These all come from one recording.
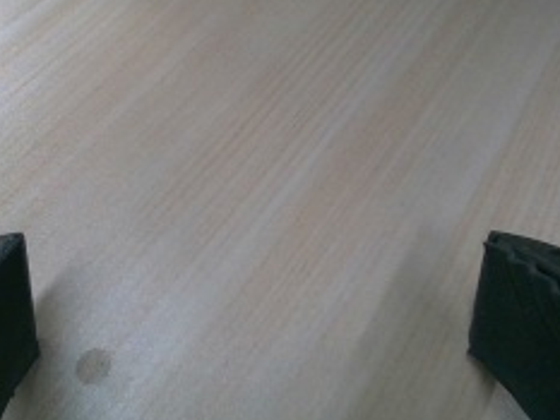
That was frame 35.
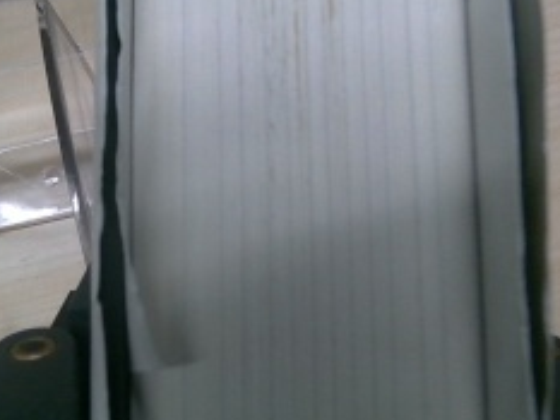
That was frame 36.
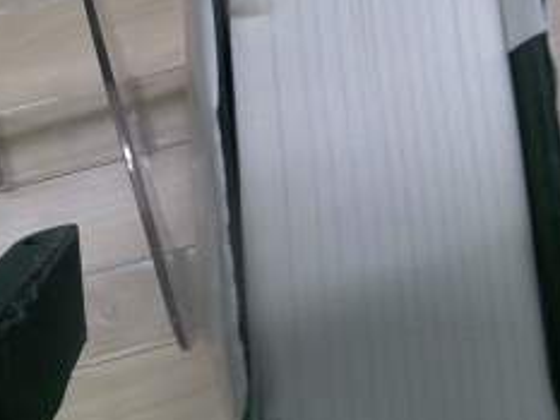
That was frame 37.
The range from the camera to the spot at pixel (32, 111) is 264 mm.
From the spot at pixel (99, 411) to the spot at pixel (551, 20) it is 321 mm.
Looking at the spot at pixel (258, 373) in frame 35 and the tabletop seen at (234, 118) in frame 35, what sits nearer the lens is the spot at pixel (258, 373) in frame 35.
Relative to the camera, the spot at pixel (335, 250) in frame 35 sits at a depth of 112 mm.
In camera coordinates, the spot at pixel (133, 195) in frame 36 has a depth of 68 mm.
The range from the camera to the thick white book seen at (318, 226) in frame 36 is 68 mm.
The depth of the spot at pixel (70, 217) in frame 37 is 259 mm.
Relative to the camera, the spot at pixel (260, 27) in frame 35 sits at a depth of 142 mm.
